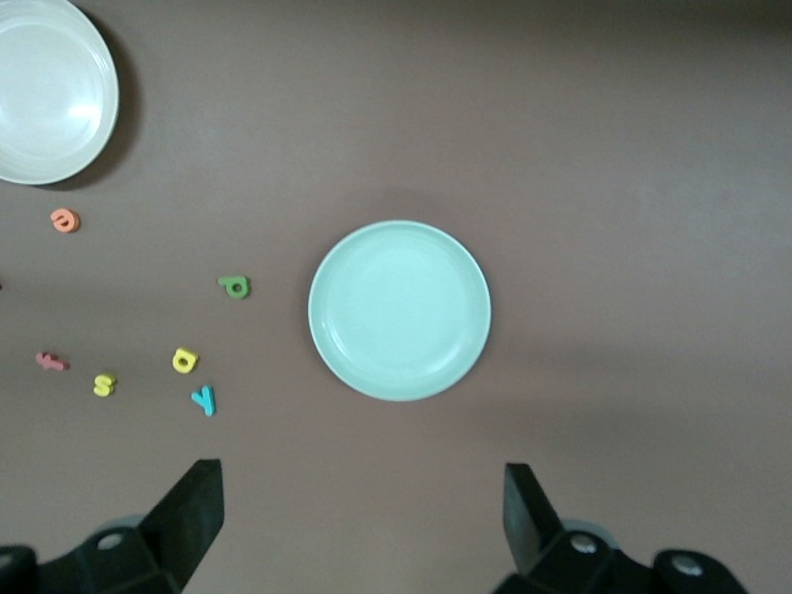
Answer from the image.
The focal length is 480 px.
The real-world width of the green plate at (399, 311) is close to 0.201 metres.
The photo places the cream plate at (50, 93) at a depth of 0.518 metres.
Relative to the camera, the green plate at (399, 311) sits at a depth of 0.545 metres.
